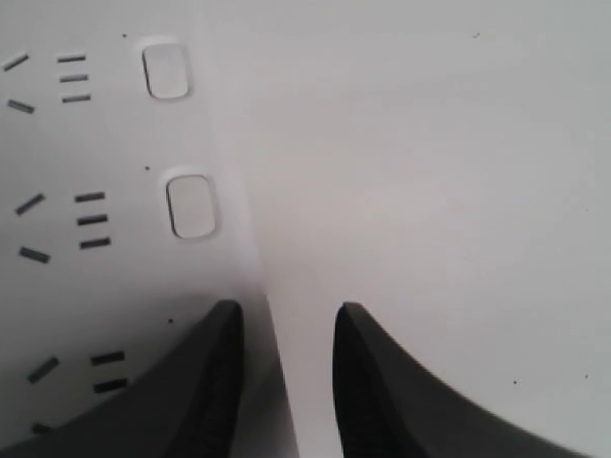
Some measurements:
<question>In this picture, the strip at (x=42, y=371) is left of the gripper or right? Format: JSON</question>
<answer>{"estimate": "left"}</answer>
